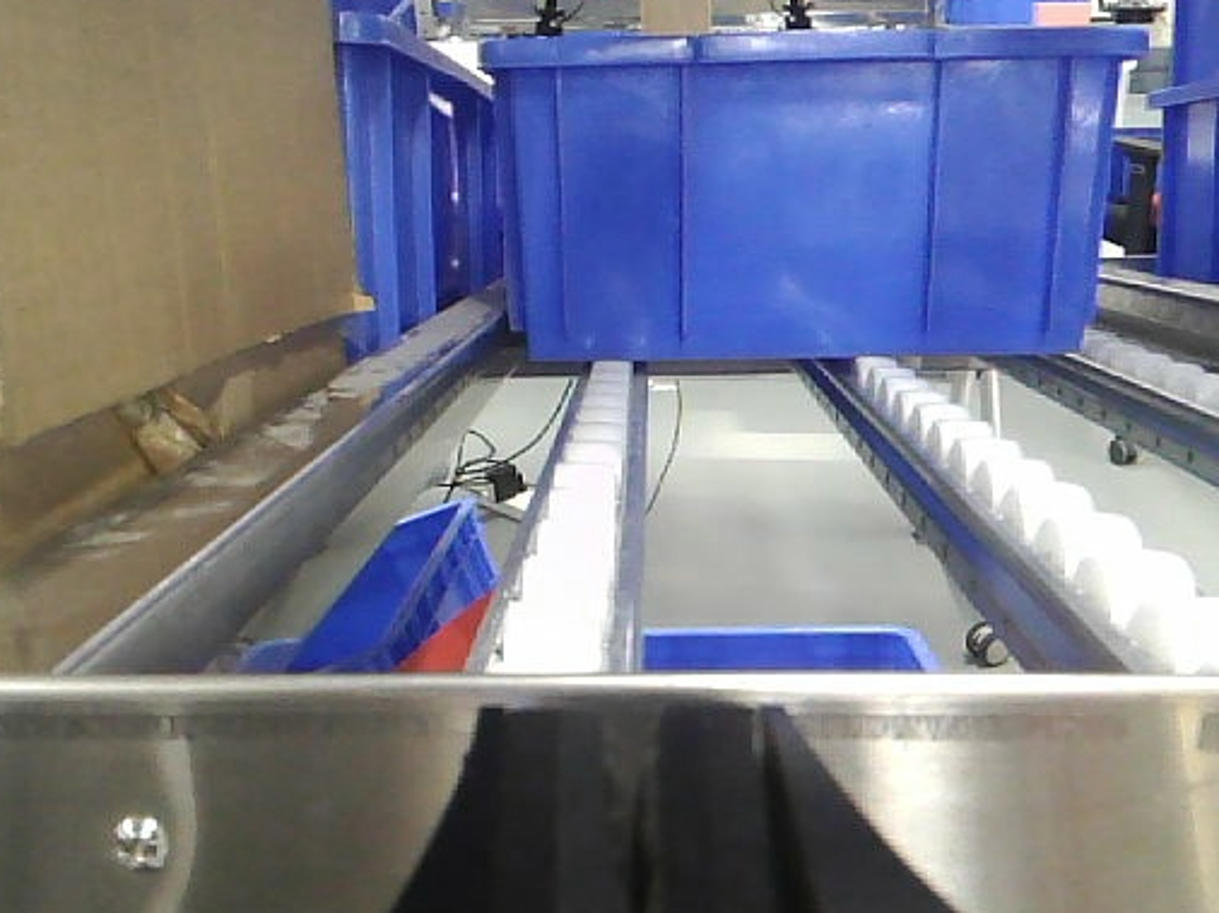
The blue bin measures 17.7 centimetres across.
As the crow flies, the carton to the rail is 27.1 centimetres.
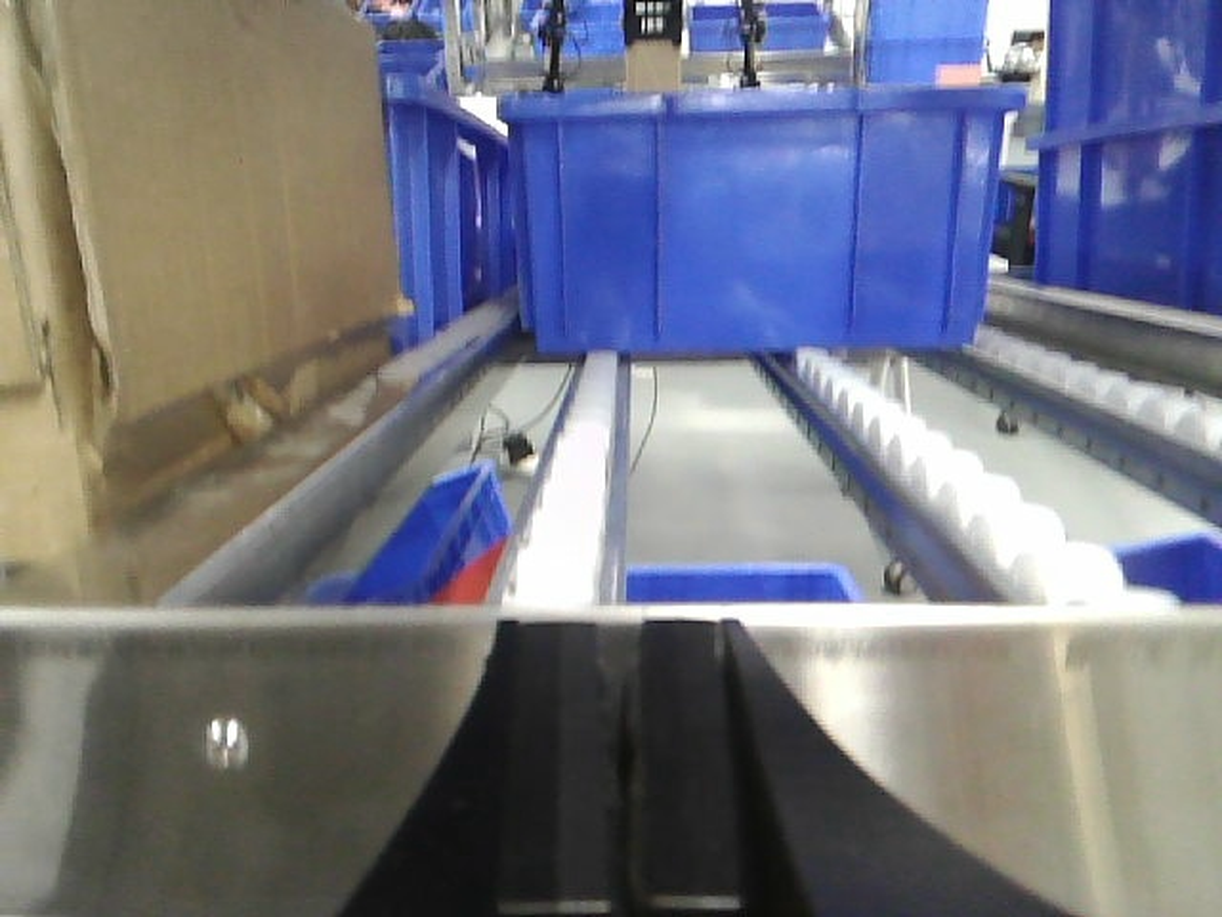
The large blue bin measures 17.7 centimetres across.
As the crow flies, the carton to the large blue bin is 42.5 centimetres.
